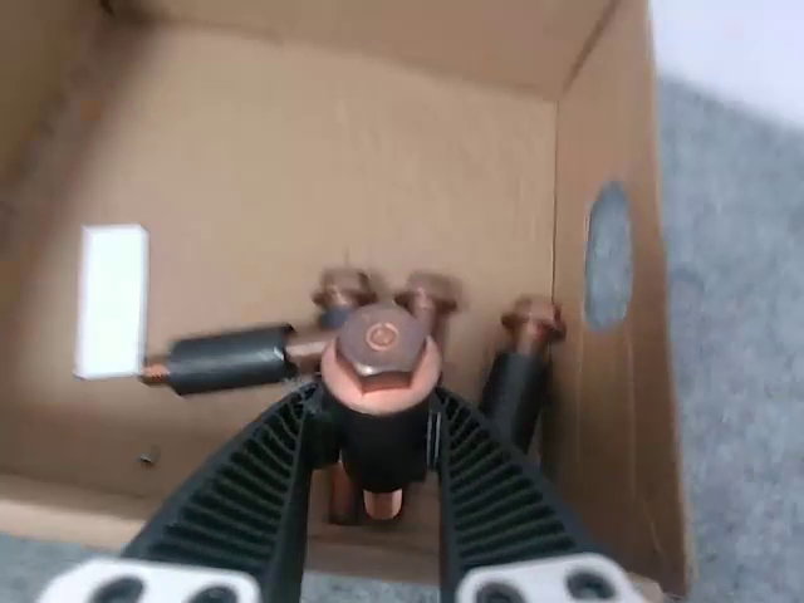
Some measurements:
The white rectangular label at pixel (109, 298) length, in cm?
I'd guess 5.8 centimeters.
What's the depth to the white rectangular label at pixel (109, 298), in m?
The white rectangular label at pixel (109, 298) sits about 0.208 meters away.
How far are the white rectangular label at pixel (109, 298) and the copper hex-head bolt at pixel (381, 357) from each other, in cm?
It's about 14.1 centimeters.
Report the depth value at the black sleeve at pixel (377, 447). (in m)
Somewhere near 0.120 meters.
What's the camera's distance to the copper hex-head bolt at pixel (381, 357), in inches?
Maybe 4.4 inches.
